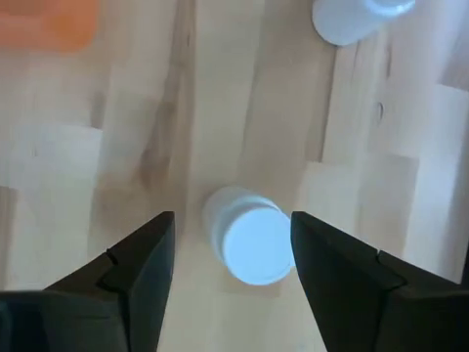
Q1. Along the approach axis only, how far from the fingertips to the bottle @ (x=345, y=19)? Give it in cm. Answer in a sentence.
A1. Projected onto the approach axis, the distance from the fingertips to the bottle @ (x=345, y=19) comes to 10.7 cm.

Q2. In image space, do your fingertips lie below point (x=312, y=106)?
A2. Yes.

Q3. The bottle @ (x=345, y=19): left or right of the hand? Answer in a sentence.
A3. Horizontally, the bottle @ (x=345, y=19) is offset from the gripper to the right.

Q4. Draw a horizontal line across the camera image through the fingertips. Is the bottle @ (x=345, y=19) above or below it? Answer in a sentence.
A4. In the camera image, the bottle @ (x=345, y=19) is above the fingertips.

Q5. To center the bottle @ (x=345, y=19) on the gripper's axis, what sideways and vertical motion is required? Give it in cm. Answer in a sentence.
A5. To center the bottle @ (x=345, y=19) on the tool axis, the gripper moves 6.8 cm right and 7.6 cm up.

